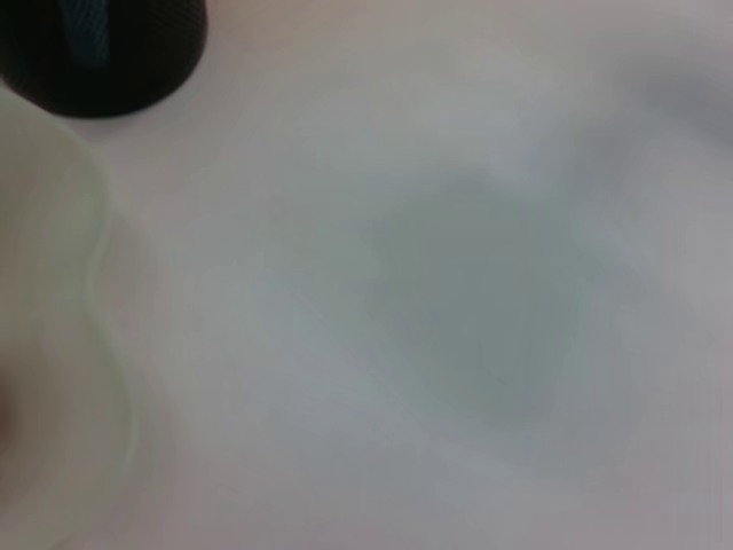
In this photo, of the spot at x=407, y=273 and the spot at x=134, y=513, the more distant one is the spot at x=407, y=273.
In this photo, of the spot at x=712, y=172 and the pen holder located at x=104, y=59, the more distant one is the spot at x=712, y=172.
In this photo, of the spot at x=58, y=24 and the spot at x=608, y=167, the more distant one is the spot at x=608, y=167.
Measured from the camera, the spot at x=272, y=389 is 23.3 centimetres away.
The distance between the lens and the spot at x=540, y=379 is 24.5 centimetres.
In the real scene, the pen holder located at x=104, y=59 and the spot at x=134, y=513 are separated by 14.5 centimetres, point to point.
